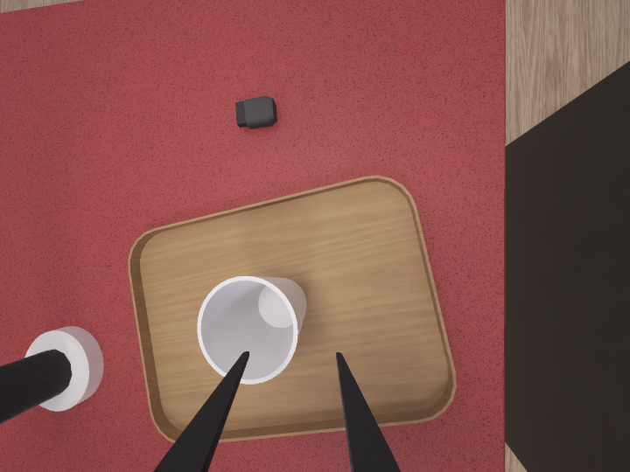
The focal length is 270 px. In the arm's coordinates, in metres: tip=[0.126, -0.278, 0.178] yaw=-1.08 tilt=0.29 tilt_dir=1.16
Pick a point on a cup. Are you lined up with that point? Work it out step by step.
Cup: pixel (252, 325)
Spot straight below the gripper: (321, 307)
Gap right in the image: about -0.062 m
Gap up in the image: about -0.014 m
Image right, in the arm's axes = (cos(yaw), sin(yaw)) = (cos(-1.08), sin(-1.08)) = (0.471, -0.882)
Image up, in the arm's axes = (-sin(yaw), cos(yaw)) = (0.882, 0.471)
Move = gap right * image right + gap up * image up = -0.062 * (0.471, -0.882) + (-0.014) * (0.882, 0.471) = (-0.042, 0.048) m
Target = tip + move = (0.126, -0.278) + (-0.042, 0.048) = (0.084, -0.230) m
Distance to move = sqrt((-0.042)^2 + 0.048^2) = 0.064 m
Lined up (within 0.02 m)? 0.064 >= 0.02, so no
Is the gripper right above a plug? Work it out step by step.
Plug: pixel (256, 113)
Spot straight below the gripper: (321, 307)
Gap right in the image: about -0.068 m
Gap up in the image: about 0.197 m
Image right, in the arm's axes = (cos(yaw), sin(yaw)) = (cos(-1.08), sin(-1.08)) = (0.471, -0.882)
Image up, in the arm's axes = (-sin(yaw), cos(yaw)) = (0.882, 0.471)
Move = gap right * image right + gap up * image up = -0.068 * (0.471, -0.882) + 0.197 * (0.882, 0.471) = (0.142, 0.153) m
Target = tip + move = (0.126, -0.278) + (0.142, 0.153) = (0.268, -0.125) m
Distance to move = sqrt(0.142^2 + 0.153^2) = 0.209 m
Lined up (within 0.02 m)? 0.209 >= 0.02, so no
